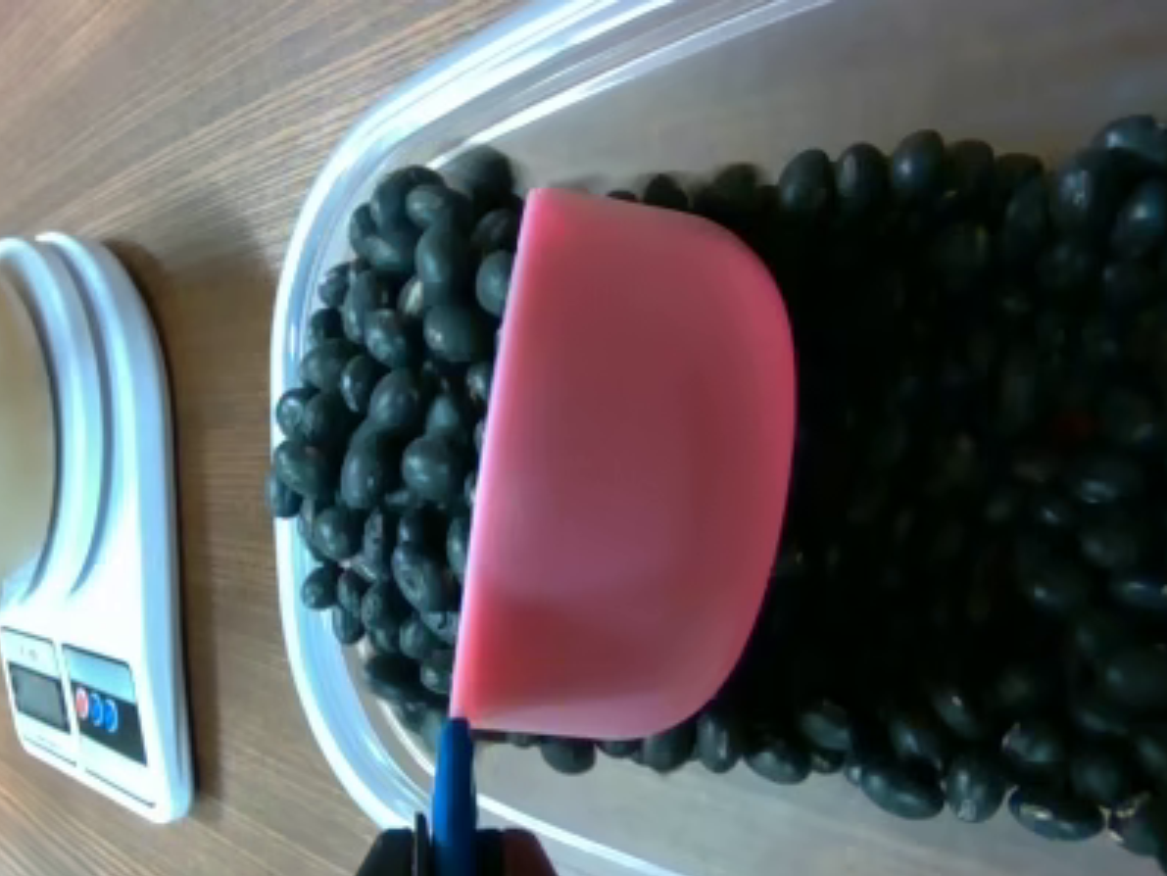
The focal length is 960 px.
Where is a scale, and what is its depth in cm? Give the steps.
Pixel: (89, 633)
Endpoints: (65, 235), (99, 790)
Size in pixels = √((99 − 65)² + (790 − 235)²) = 556 px
Actual size ≈ 21.4 cm
Depth = focal length × actual size / size in pixels = 960 × 21.4 / 556 = 36.9 cm
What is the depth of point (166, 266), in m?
0.345
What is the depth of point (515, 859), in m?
0.083
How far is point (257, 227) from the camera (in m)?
0.300
